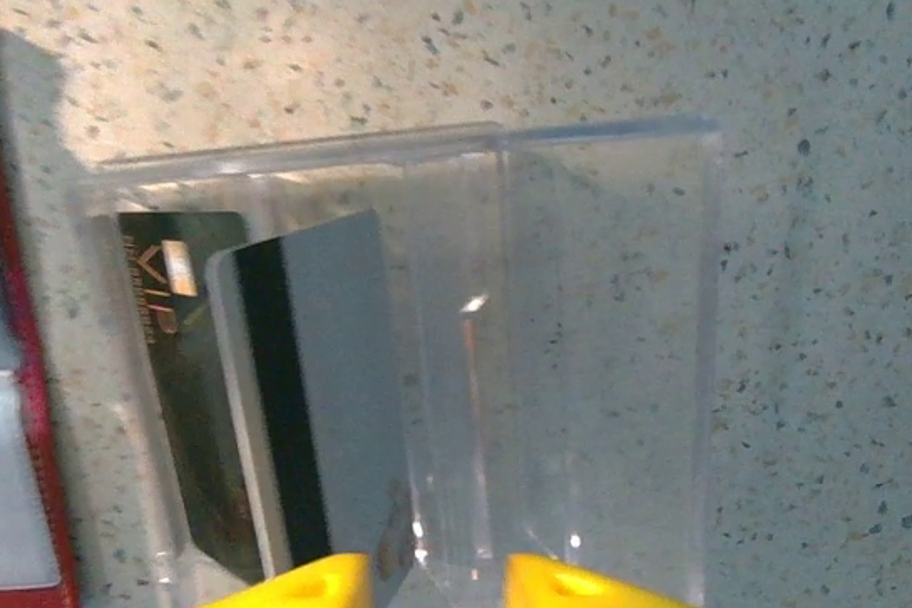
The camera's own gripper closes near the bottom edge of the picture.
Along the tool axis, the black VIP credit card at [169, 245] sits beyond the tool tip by 2 inches.
